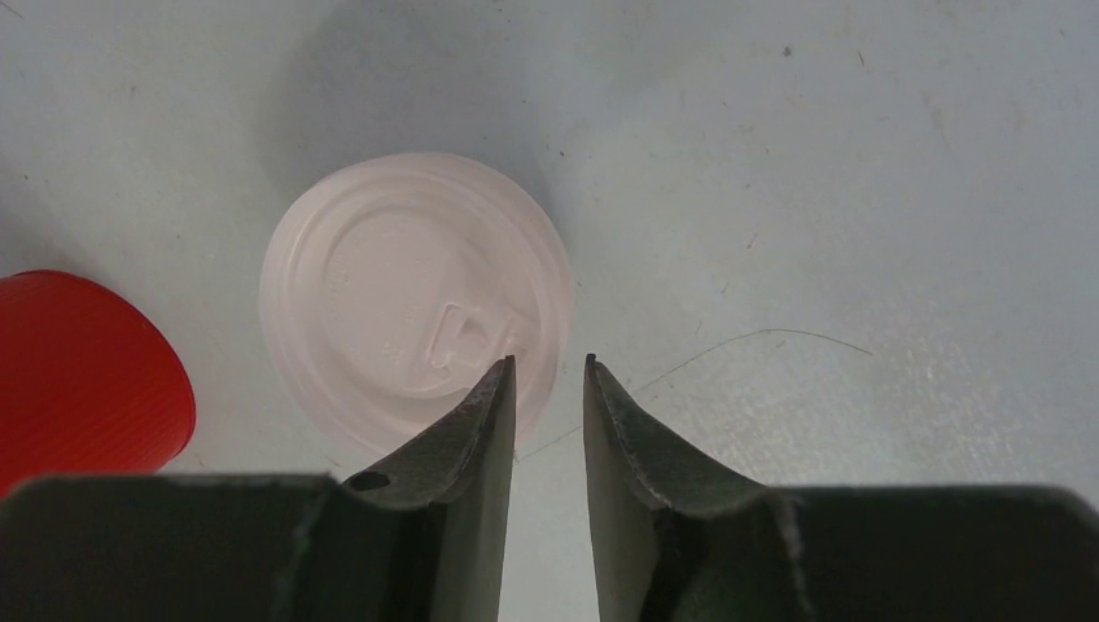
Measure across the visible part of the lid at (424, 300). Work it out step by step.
Real span ≈ 9.5 cm
Edges: (261, 318), (570, 284)
Span in the image = √((570 - 261)² + (318 - 284)²) = 311 px
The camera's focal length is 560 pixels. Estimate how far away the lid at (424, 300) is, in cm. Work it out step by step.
Distance from the camera = focal length × real span / span in the image = 560 × 9.5 / 311 = 17.1 cm
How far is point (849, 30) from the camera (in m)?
0.153
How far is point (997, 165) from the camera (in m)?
0.160
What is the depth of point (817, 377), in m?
0.197
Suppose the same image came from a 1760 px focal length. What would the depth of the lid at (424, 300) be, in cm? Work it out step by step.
Distance from the camera = focal length × real span / span in the image = 1760 × 9.5 / 311 = 53.8 cm
